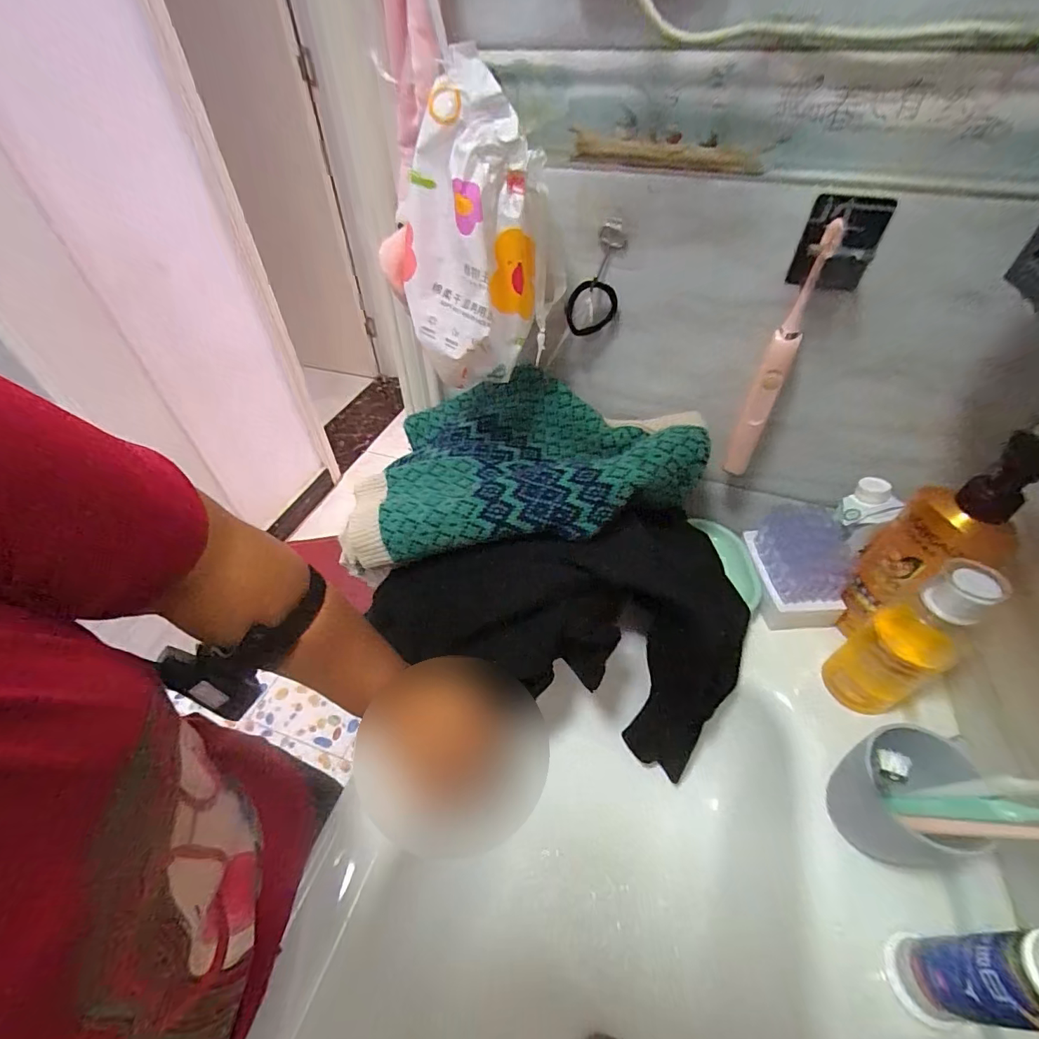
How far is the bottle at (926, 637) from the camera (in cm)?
39.6
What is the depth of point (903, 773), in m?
0.315
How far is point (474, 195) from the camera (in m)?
0.367
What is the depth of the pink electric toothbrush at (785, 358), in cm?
43.6
